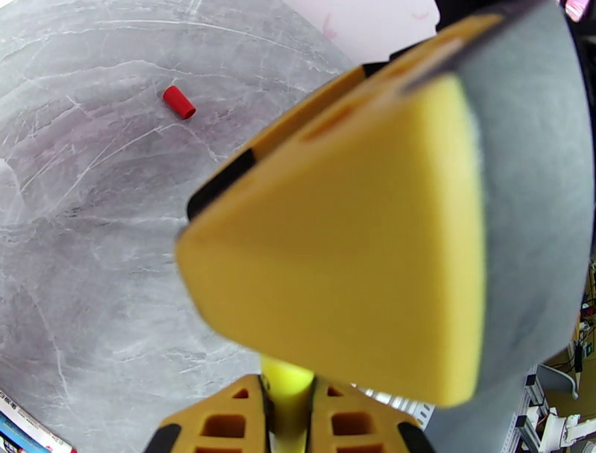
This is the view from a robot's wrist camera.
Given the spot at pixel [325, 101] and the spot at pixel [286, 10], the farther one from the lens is the spot at pixel [286, 10].
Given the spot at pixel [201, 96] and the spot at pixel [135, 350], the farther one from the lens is the spot at pixel [201, 96].
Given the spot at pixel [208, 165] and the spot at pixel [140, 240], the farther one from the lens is the spot at pixel [208, 165].
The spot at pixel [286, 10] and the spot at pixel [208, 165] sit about 0.395 m from each other.
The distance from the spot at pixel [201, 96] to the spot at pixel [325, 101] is 0.286 m.
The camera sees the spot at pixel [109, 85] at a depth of 0.253 m.
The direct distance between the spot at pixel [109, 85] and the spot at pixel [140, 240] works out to 0.175 m.
